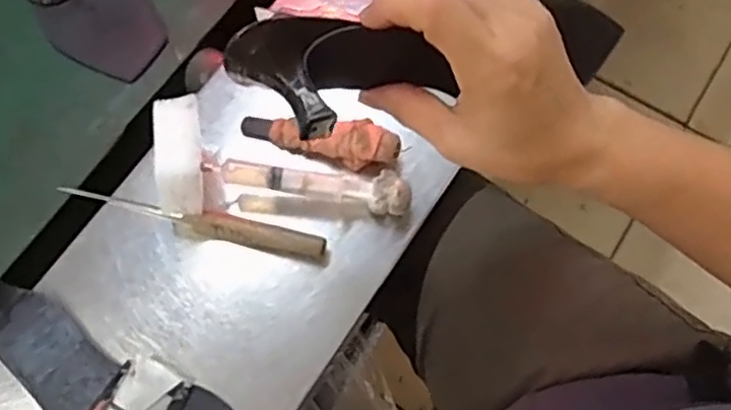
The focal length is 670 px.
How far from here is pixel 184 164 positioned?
1.363 feet

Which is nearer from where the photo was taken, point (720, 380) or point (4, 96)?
point (720, 380)

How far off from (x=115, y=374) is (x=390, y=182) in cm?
21.8

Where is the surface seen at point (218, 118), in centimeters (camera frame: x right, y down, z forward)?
(-11.0, -6.5, 49.9)

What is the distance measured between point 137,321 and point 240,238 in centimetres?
8.7

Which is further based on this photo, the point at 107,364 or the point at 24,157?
the point at 24,157

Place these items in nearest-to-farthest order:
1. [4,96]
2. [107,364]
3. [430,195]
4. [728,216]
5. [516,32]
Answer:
[516,32]
[728,216]
[107,364]
[430,195]
[4,96]

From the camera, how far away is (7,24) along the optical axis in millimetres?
556

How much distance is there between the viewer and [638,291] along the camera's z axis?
49.7cm

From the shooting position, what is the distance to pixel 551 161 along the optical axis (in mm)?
321

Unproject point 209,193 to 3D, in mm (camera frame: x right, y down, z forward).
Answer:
(-111, -8, 473)

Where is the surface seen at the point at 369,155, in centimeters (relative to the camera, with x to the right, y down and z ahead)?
(0.2, -3.5, 46.7)

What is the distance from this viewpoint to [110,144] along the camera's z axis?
514 millimetres

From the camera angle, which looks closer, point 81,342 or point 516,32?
point 516,32

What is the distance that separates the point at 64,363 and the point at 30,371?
0.019 metres

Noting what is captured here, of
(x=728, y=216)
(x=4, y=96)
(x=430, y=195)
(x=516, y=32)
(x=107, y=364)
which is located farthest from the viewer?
(x=4, y=96)

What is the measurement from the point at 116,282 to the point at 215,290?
6.8 centimetres

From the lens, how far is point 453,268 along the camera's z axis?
0.498 meters

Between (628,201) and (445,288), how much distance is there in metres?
0.188

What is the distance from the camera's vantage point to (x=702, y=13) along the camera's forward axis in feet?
4.990

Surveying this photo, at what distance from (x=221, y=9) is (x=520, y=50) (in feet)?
1.098

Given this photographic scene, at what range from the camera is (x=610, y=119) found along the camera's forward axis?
332 millimetres

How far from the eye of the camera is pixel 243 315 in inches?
17.75
